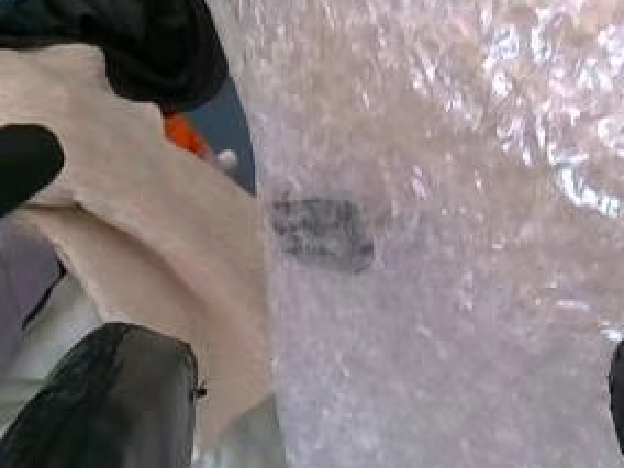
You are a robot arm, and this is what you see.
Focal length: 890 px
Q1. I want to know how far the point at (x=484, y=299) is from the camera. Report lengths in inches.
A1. Around 6.0in.

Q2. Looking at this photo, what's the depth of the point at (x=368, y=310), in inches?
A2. Looks like 8.2in.

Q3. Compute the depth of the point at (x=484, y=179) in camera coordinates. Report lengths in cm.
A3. The depth is 13.8cm.

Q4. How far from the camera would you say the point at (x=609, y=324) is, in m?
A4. Depth: 0.119m.

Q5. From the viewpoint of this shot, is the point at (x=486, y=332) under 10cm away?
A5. No

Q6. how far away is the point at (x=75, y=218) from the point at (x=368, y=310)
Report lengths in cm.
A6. About 20.7cm, straight-line.

